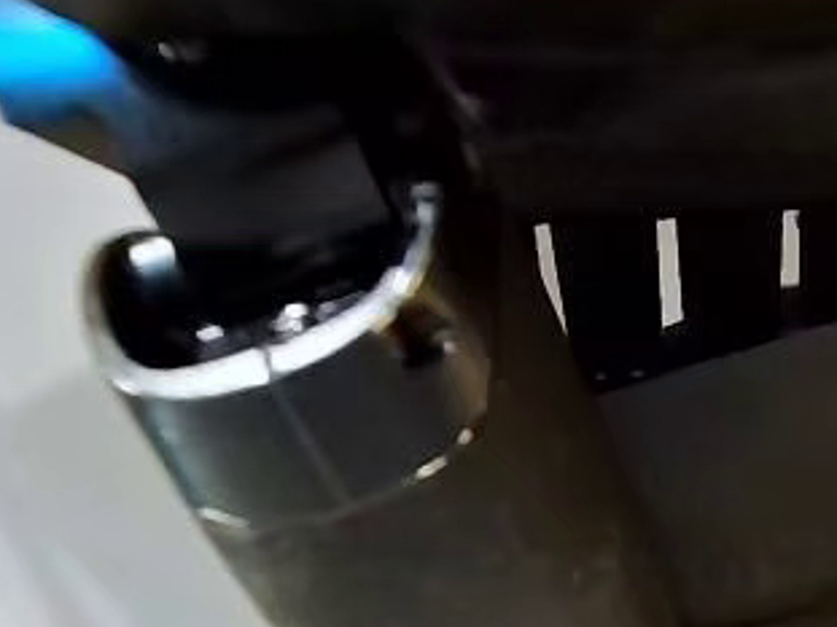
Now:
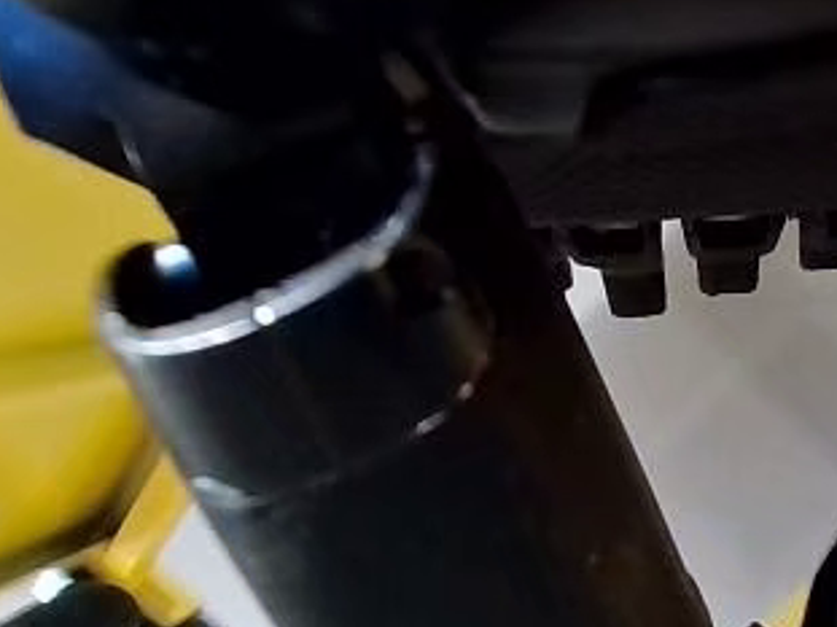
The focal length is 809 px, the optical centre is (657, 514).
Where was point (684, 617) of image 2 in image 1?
on the gripper
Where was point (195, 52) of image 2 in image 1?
on the gripper
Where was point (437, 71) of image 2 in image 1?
on the gripper
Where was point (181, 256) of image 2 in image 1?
on the gripper
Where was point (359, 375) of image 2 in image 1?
on the gripper
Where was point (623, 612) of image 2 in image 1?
on the gripper
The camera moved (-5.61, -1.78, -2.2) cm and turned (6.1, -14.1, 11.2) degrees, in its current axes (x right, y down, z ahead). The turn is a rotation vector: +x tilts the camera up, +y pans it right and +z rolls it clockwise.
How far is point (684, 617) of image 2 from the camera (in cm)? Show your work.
Same point in image 1: it moves with the camera, so can't triangulate
Depth by eye: about 6.9 cm
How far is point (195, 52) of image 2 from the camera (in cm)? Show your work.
Same point in image 1: it moves with the camera, so can't triangulate
Depth by eye: about 4.8 cm
